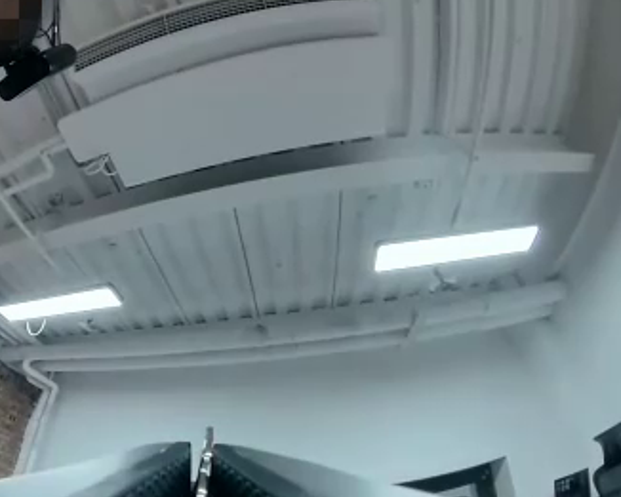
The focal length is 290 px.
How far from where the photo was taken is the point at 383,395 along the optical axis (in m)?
2.334

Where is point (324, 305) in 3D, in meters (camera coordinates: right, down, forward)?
(0.139, 0.511, 2.634)

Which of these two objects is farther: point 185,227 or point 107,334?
point 107,334

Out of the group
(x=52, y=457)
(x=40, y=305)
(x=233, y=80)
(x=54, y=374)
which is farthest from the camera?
(x=54, y=374)

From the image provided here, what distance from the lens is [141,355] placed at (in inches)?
73.70

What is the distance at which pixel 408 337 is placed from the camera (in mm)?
2178

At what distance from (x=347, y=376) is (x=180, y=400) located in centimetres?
152.6

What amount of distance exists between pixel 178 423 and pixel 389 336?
190.8cm

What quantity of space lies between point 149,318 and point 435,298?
267.4 cm

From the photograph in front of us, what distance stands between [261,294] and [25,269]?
206.0 cm

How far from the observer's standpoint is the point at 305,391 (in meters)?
2.337

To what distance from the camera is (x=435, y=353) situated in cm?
262.3

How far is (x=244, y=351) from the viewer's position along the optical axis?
2108mm

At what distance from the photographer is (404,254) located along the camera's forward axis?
1582 millimetres

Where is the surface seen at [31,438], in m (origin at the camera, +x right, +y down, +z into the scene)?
(-2.387, 1.737, 1.393)

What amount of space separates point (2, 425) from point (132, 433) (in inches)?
54.21

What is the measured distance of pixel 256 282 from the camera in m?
2.290

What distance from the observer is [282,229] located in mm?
2004

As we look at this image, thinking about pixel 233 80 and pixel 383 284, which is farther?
pixel 383 284

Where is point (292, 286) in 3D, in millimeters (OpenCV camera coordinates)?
(-143, 314, 2401)

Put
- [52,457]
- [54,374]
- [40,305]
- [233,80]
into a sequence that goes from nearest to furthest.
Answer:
1. [233,80]
2. [40,305]
3. [52,457]
4. [54,374]

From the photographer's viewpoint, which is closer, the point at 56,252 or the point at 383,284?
the point at 56,252

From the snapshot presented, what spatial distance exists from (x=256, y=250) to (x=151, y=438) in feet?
6.149
